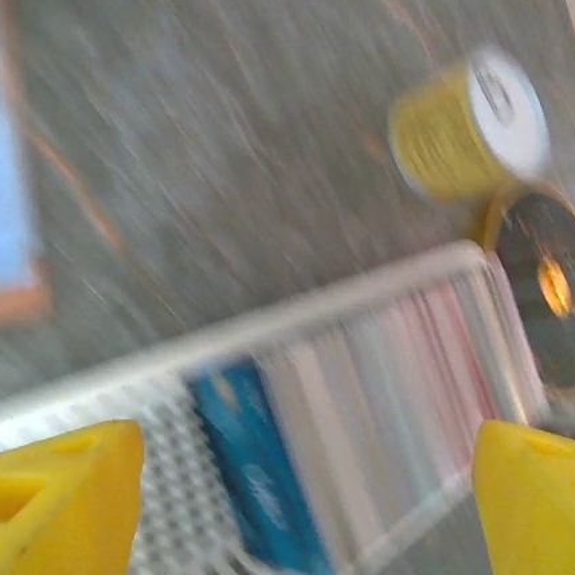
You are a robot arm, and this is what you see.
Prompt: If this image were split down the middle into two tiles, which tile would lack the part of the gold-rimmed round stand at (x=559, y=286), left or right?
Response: left

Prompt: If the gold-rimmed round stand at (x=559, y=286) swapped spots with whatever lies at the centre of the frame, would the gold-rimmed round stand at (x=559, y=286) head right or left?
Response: left

